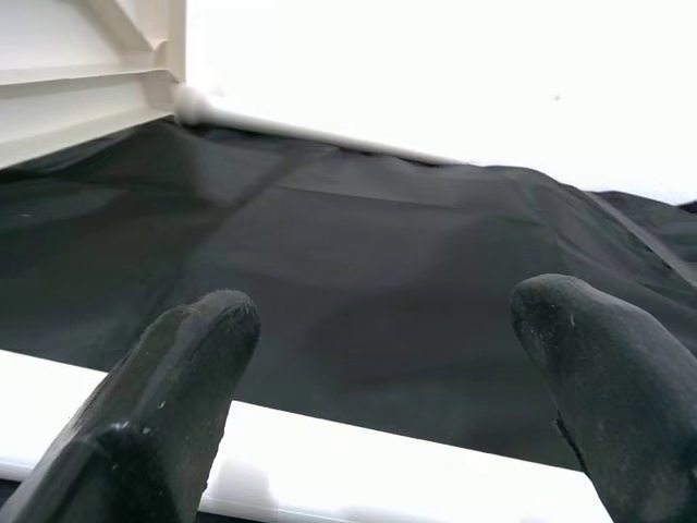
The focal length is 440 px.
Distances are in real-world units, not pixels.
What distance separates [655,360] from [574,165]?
589 millimetres

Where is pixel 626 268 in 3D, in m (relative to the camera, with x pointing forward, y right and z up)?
(0.329, 0.214, -0.011)

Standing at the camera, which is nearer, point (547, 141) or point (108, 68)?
point (108, 68)

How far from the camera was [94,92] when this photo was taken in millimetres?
409

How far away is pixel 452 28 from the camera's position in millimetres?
539

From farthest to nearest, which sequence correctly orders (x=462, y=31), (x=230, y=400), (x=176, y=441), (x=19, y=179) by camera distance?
1. (x=462, y=31)
2. (x=19, y=179)
3. (x=230, y=400)
4. (x=176, y=441)

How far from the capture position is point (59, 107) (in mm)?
366

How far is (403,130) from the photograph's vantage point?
0.59 metres

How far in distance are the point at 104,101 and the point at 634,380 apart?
1.593 ft

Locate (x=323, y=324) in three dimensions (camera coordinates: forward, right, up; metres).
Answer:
(0.197, -0.010, -0.032)

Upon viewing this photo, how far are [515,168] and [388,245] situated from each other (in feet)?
1.14

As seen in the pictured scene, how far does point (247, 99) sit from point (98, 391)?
1.937 feet

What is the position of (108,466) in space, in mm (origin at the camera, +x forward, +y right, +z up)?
(56, -30, -27)

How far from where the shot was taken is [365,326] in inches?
7.88

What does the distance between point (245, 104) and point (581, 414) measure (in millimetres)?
584

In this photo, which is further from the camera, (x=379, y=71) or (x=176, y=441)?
(x=379, y=71)

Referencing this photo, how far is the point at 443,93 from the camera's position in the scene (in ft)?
1.86

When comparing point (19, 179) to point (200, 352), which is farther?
point (19, 179)

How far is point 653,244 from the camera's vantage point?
1.312ft

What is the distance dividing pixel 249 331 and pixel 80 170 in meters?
0.32

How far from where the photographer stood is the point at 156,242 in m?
0.25

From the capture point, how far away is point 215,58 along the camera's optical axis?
583mm

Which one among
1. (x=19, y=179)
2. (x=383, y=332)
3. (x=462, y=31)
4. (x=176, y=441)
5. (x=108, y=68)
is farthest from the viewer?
(x=462, y=31)
